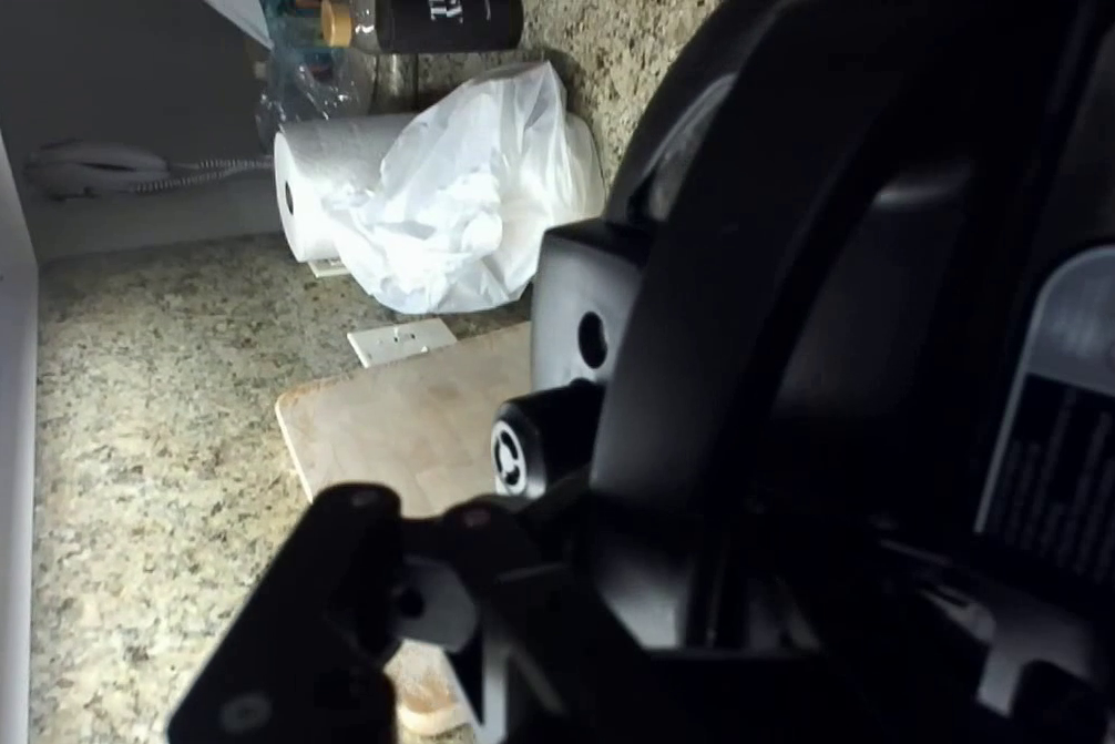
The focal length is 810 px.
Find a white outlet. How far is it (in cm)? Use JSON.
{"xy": [395, 336], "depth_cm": 91.3}
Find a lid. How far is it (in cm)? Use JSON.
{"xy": [336, 34], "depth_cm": 89.0}
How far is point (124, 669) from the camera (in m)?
0.54
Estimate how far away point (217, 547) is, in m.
0.64
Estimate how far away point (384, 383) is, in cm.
76.6
